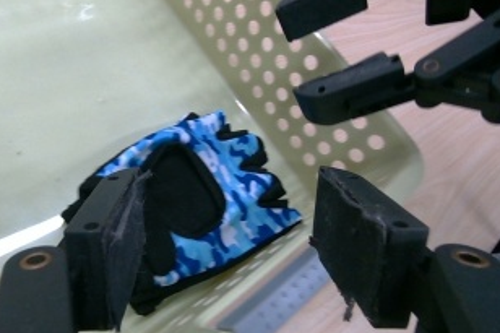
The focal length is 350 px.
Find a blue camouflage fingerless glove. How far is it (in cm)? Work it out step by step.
Location: (218, 211)
Edges: (139, 142), (220, 272)
Size in the image = sqrt((220 - 139)^2 + (272 - 142)^2) = 153 px
True size ≈ 8.0 cm
Distance = focal length * true size / size in the image = 350 * 8.0 / 153 = 18.3 cm
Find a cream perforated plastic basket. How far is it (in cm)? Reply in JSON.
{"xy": [26, 67], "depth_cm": 22.2}
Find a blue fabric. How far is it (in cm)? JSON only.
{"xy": [252, 223], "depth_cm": 20.3}
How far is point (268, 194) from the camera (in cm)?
21.4
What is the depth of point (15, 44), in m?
0.226
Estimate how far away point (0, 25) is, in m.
0.228
